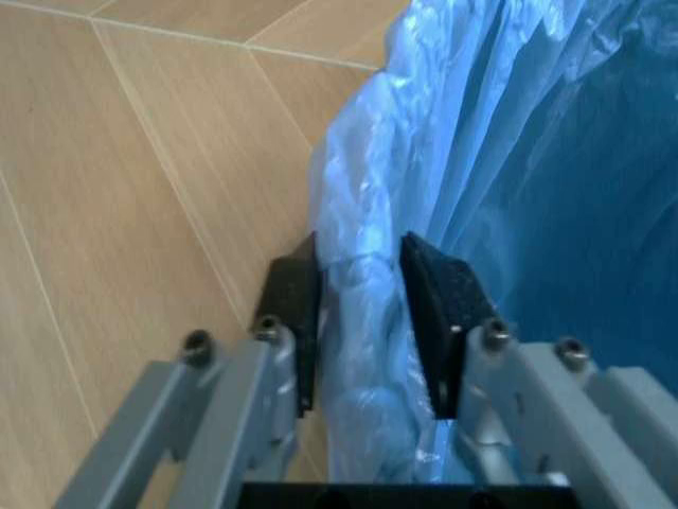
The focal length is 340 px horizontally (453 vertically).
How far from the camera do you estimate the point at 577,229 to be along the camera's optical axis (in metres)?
0.210

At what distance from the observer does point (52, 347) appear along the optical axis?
0.302 meters

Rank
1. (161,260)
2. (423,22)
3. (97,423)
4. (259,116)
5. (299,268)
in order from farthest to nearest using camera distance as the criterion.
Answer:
(259,116), (161,260), (97,423), (423,22), (299,268)

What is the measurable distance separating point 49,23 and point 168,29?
138mm

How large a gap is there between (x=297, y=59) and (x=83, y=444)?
1.170 ft

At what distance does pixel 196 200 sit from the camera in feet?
1.155

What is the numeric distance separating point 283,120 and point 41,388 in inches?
11.51

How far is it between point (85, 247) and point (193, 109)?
0.152m

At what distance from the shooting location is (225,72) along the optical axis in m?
0.397

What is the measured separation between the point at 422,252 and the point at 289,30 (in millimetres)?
372

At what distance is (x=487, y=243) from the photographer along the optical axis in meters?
0.242

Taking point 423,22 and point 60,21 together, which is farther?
point 60,21

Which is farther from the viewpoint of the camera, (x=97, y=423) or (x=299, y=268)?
(x=97, y=423)

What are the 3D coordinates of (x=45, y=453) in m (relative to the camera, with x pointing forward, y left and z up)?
(0.278, 0.238, -0.121)

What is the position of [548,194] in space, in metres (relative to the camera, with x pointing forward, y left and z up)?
(0.212, -0.132, 0.029)

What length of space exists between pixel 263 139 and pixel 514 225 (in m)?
0.260

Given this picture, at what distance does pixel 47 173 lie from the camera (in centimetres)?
34.8

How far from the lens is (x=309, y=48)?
0.412 metres

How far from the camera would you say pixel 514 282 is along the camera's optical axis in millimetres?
250

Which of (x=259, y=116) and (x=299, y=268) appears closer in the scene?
(x=299, y=268)

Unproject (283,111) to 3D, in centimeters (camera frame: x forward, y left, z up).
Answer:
(38.7, 6.0, 12.2)

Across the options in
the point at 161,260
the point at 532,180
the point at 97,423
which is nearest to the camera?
the point at 532,180

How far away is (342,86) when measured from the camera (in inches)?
15.75
